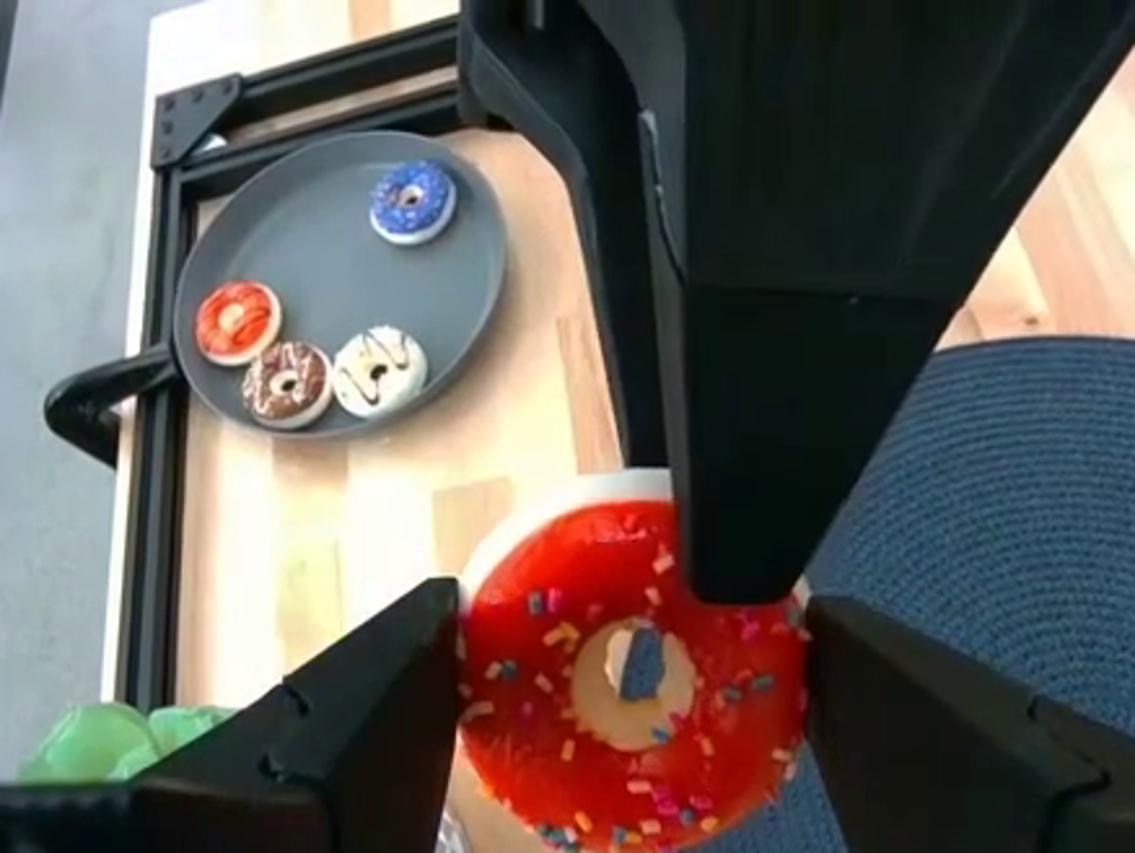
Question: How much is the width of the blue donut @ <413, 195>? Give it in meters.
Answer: About 0.049 meters, judging by the image.

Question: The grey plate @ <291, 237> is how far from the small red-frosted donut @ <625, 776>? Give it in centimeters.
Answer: 46.5 centimeters

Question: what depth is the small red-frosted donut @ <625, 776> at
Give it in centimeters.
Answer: Looks like 9.9 centimeters.

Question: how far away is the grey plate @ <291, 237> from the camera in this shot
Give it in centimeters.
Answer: Its depth is about 49.6 centimeters.

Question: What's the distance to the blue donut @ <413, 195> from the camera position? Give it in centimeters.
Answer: The depth is 47.3 centimeters.

